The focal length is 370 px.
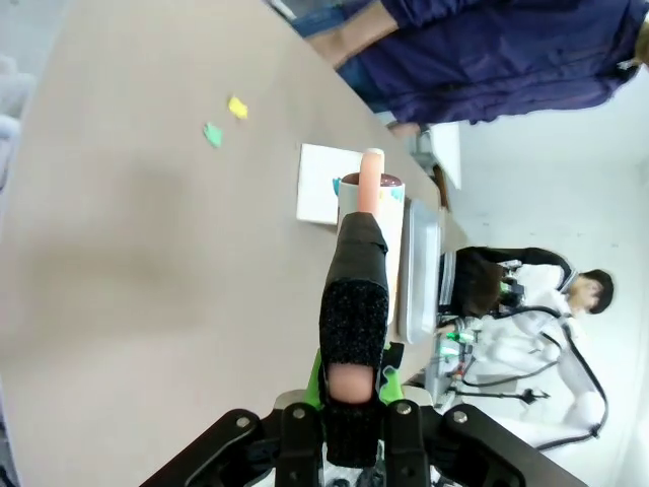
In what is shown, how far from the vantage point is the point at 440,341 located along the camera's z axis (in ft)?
7.018

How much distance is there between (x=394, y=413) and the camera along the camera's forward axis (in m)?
0.100

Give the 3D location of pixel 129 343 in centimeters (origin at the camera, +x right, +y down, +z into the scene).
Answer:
(-15.6, 7.5, 25.9)

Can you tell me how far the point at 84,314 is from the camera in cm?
22.6

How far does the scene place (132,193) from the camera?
0.863 feet

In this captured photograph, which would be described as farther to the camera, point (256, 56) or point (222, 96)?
point (256, 56)

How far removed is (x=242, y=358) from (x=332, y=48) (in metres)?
0.614

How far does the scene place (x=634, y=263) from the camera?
108.35 inches

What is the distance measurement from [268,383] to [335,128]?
383 millimetres

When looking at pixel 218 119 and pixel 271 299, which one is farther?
pixel 271 299

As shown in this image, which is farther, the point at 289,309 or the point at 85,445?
the point at 289,309

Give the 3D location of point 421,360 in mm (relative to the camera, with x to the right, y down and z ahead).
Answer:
(291, 335, 1049)

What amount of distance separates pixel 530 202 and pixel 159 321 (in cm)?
399.3

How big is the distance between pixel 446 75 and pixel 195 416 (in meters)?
0.756

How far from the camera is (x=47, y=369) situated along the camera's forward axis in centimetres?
19.4

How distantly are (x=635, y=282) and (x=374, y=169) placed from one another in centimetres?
401.4

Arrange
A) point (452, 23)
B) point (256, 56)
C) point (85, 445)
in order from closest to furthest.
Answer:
point (85, 445), point (256, 56), point (452, 23)

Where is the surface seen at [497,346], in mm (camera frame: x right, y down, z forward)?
(1047, 590, 2015)

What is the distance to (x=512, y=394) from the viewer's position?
2280 millimetres

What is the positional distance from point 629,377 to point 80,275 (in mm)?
4184

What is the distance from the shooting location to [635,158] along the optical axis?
8.825ft

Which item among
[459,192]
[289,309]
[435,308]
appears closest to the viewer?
[289,309]

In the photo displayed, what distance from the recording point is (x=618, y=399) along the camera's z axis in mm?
2623
